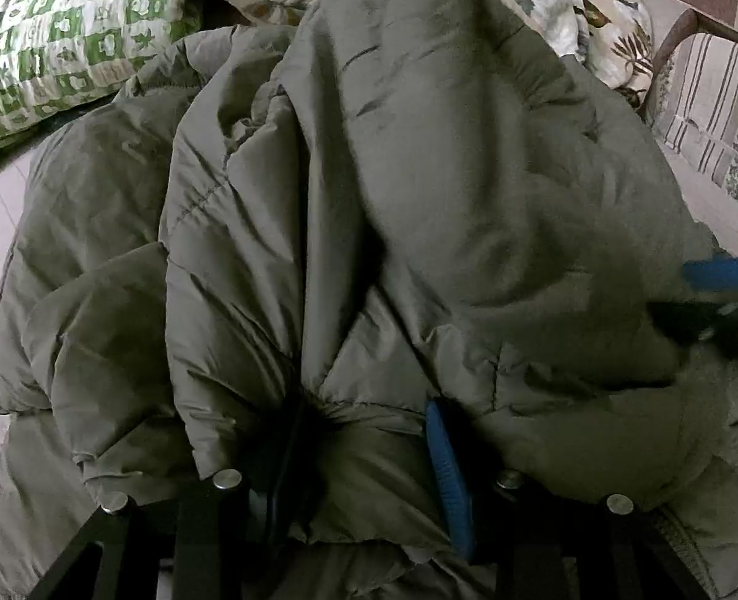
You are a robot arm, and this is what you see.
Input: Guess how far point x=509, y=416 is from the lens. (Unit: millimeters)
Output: approximately 91mm
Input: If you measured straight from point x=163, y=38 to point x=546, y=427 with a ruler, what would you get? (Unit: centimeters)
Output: approximately 43.7cm
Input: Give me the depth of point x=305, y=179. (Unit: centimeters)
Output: approximately 10.5cm
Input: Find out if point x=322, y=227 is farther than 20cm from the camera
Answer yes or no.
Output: no
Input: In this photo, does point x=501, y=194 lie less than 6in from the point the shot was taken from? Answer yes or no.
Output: yes
